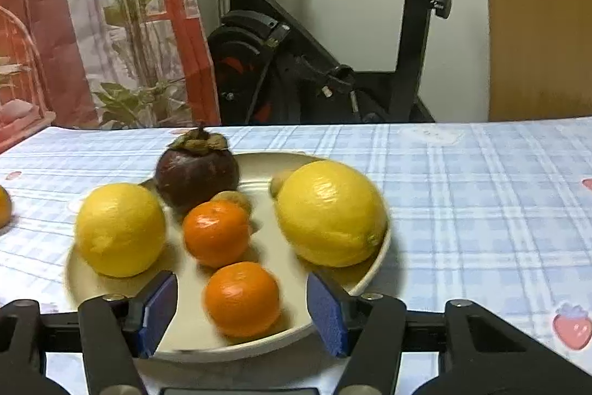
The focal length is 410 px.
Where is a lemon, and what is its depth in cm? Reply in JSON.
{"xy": [119, 223], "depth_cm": 21.8}
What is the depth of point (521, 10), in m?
0.384
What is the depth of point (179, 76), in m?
1.141
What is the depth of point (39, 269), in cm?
27.2
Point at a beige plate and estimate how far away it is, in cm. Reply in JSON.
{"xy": [192, 339], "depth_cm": 19.0}
